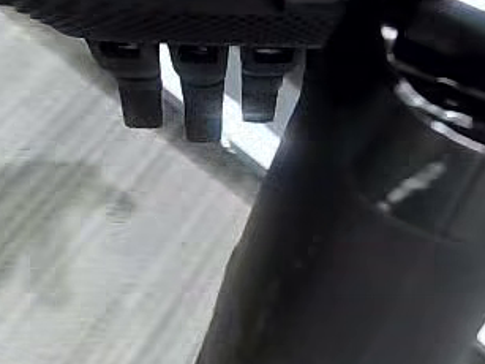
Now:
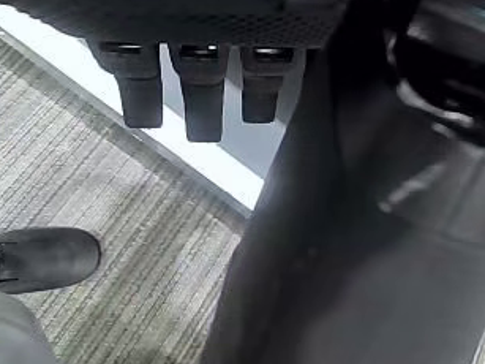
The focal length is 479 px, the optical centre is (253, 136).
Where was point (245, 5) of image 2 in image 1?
on the gripper
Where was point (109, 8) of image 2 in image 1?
on the gripper
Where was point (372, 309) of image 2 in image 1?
on the gripper
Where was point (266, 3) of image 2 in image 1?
on the gripper
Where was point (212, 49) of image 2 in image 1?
on the gripper
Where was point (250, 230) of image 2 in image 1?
on the gripper
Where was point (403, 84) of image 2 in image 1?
on the gripper
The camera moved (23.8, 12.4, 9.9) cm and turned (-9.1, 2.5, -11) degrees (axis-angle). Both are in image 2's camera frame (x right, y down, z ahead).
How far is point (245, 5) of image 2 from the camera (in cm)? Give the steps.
Same point in image 1: it moves with the camera, so can't triangulate
Estimated depth ≈ 6.9 cm
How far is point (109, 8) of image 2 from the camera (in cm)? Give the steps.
Same point in image 1: it moves with the camera, so can't triangulate
Estimated depth ≈ 7.0 cm
